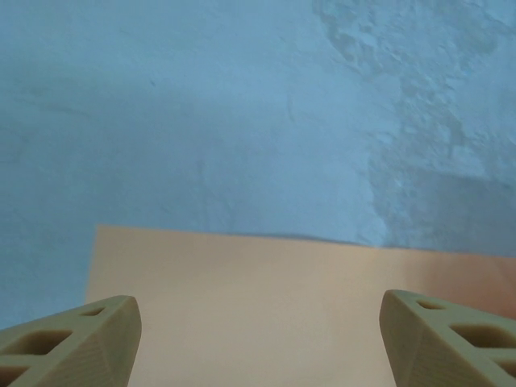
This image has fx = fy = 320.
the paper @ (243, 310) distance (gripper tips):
77 mm
